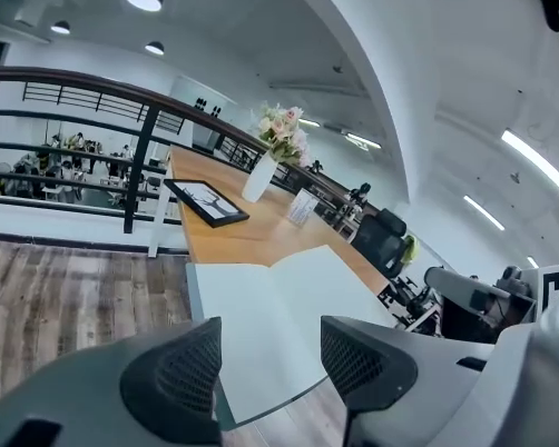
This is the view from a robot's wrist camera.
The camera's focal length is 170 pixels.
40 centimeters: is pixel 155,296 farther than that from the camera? Yes
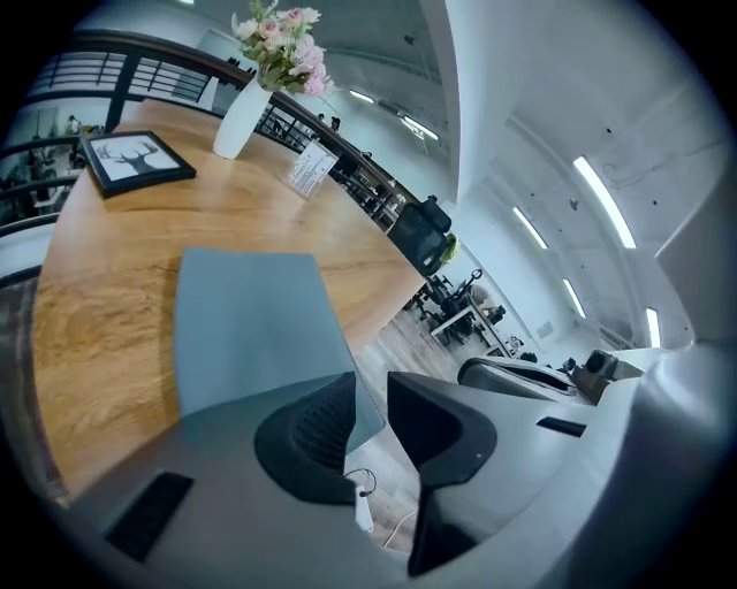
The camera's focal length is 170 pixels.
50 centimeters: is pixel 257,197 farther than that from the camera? No
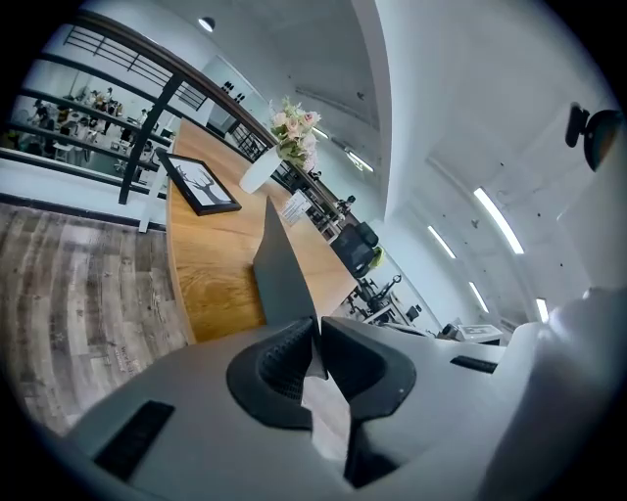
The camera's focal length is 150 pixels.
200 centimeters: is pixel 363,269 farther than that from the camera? Yes
